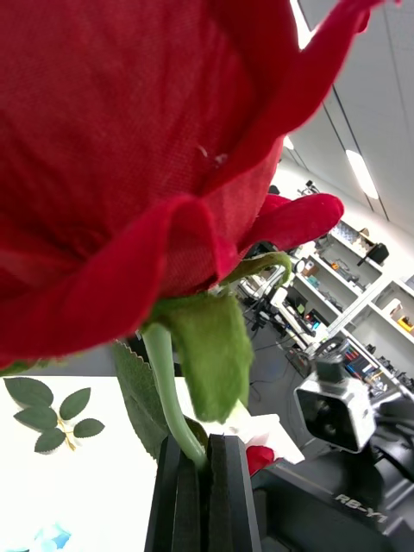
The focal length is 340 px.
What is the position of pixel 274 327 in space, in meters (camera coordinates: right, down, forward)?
(1.012, 0.745, 4.927)

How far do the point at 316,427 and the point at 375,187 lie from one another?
5.676 meters

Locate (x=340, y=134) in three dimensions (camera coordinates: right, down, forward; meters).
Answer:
(1.847, -1.947, 4.593)

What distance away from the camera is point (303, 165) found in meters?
5.934

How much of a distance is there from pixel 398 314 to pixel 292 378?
2.036m

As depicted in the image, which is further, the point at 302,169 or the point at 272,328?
the point at 302,169

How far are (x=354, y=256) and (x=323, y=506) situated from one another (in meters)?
5.749

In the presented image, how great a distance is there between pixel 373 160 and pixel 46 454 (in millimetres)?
5126

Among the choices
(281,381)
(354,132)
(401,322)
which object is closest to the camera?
(281,381)

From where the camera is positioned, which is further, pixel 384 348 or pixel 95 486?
pixel 384 348

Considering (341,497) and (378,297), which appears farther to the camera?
(378,297)

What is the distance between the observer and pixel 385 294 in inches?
201.22

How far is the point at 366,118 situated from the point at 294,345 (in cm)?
301.8

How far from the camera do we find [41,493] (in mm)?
396

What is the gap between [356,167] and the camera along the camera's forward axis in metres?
5.045

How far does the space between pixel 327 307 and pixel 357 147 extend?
239.8cm

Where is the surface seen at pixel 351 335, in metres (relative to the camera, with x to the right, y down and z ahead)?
(2.257, 0.910, 5.200)

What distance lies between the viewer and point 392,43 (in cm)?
282.2

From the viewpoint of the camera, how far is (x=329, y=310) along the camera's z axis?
534.4 cm

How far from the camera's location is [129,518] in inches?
17.65

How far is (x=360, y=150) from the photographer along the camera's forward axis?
4545 millimetres

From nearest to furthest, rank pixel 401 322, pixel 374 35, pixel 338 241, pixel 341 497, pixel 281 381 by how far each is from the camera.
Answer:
pixel 341 497 < pixel 374 35 < pixel 281 381 < pixel 401 322 < pixel 338 241

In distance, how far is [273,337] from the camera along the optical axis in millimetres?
4683
